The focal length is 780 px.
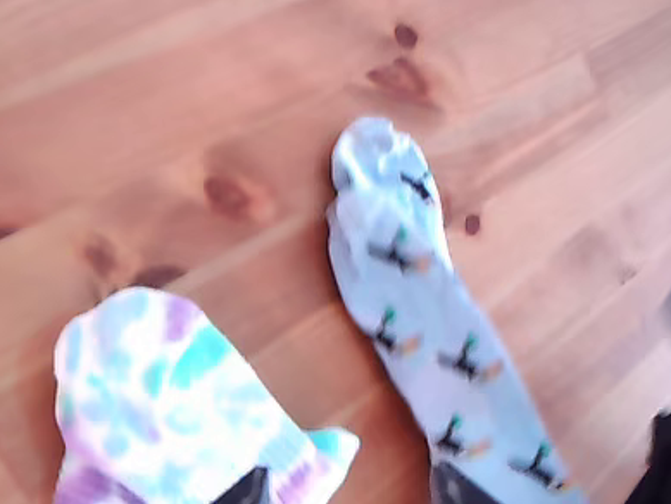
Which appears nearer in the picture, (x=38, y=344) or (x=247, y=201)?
(x=38, y=344)

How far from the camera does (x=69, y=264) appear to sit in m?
0.32

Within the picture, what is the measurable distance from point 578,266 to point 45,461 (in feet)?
1.07

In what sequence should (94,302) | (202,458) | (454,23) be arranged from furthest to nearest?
(454,23)
(94,302)
(202,458)

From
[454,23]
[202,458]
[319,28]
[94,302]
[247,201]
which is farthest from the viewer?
[454,23]

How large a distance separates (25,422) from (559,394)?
293mm

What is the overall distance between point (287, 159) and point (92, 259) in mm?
110

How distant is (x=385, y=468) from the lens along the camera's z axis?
14.87 inches

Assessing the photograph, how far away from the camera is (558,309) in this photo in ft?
1.52

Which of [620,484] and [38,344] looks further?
[620,484]

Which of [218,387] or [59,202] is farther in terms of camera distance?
[59,202]

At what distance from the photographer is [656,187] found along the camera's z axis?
534 millimetres

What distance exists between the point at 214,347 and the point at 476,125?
9.33 inches

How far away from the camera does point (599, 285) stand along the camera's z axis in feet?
1.59

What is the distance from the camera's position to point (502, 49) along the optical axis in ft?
1.58

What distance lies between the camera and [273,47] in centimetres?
39.5

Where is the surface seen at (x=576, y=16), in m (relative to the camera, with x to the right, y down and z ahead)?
(0.156, -0.151, 0.524)

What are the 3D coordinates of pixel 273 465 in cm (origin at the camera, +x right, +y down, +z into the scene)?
(-2.4, 8.2, 29.3)

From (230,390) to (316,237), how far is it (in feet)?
0.38

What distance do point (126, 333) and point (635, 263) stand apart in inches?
14.00

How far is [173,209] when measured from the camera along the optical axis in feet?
1.14

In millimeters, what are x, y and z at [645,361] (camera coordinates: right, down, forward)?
(197, 70, 494)

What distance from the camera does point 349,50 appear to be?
42.0 centimetres
